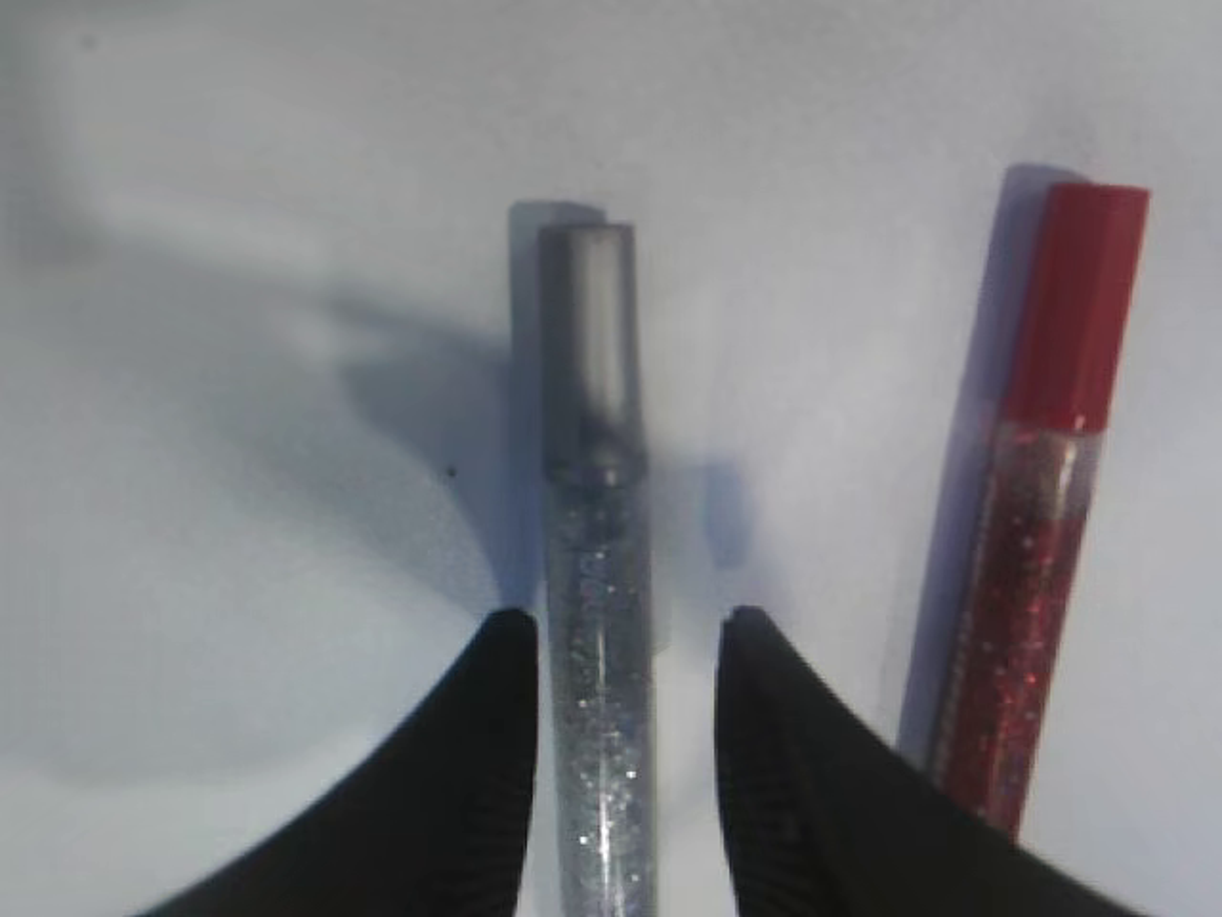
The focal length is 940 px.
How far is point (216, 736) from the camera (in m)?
0.131
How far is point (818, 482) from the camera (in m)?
0.136
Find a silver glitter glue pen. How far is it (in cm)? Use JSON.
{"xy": [596, 516], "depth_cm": 12.3}
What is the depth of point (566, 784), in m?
0.136
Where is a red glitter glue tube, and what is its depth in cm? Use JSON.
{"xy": [1058, 396], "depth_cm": 12.7}
